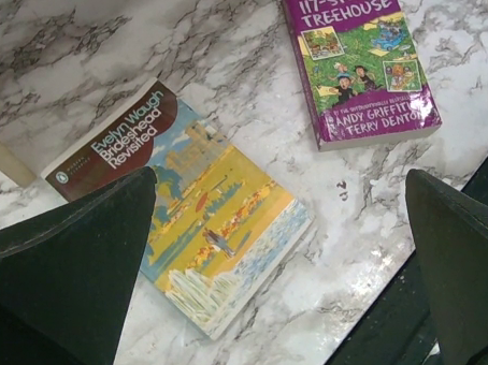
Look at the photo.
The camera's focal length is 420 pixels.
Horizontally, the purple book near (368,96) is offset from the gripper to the right.
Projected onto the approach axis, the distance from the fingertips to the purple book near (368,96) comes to twenty-three centimetres.
